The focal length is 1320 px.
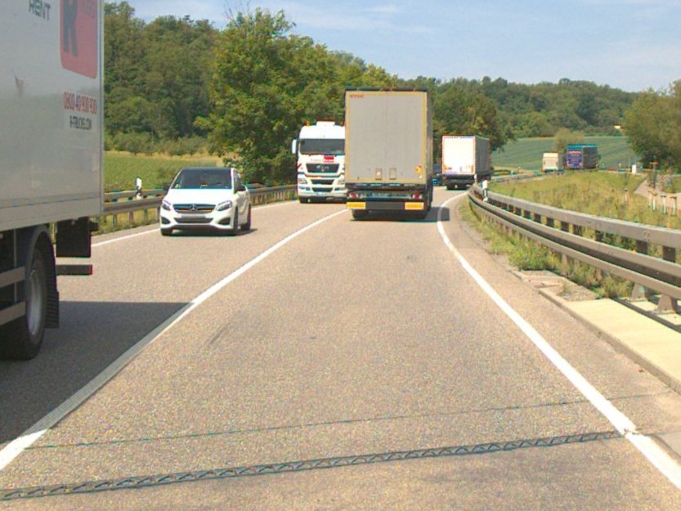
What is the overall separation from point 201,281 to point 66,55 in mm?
7137

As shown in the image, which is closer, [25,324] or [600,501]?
[600,501]

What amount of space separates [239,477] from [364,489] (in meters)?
0.68

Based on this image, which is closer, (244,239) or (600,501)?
(600,501)

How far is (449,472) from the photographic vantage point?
7043 millimetres

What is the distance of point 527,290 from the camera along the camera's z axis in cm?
1783

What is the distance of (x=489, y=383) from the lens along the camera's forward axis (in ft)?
32.7

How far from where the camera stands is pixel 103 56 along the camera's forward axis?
1322 centimetres

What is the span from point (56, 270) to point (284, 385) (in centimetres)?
266

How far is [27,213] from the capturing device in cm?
1019

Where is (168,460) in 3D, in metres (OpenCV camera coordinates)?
(-0.93, 1.06, 7.26)

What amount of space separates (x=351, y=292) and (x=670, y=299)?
4.90 m

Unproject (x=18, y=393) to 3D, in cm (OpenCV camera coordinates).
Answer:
(-228, 93, 944)

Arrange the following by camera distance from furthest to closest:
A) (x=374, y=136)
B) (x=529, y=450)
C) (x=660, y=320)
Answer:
(x=374, y=136)
(x=660, y=320)
(x=529, y=450)

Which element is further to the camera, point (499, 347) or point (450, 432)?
point (499, 347)

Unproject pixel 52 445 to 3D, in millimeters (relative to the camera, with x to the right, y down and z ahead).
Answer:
(-1644, 1029, 7663)

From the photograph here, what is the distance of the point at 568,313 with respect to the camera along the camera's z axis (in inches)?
581

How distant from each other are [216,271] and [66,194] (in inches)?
340

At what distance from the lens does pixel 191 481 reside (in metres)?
6.83

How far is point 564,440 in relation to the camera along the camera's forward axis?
7.87 meters

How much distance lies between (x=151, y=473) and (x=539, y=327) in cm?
720

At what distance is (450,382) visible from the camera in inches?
396

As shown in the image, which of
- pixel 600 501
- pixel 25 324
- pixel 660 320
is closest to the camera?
pixel 600 501
